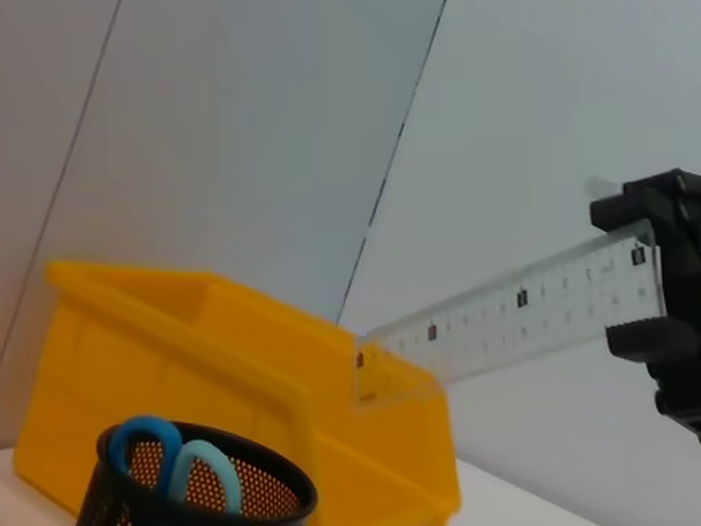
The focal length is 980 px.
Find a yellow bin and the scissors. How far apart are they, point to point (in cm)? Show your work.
Yellow bin: at (190, 348), depth ≈ 48.8 cm
Scissors: at (180, 454), depth ≈ 33.6 cm
Difference in the image plane ≈ 3.1 cm
Depth difference = 48.8 − 33.6 = 15.2 cm
Distance = √(difference in the image plane² + depth difference²) = √(3.1² + 15.2²) = 15.5 cm
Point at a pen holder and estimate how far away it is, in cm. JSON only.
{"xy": [122, 509], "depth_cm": 33.3}
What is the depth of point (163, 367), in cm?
49.6
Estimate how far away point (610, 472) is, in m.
0.837
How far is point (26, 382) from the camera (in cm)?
58.3
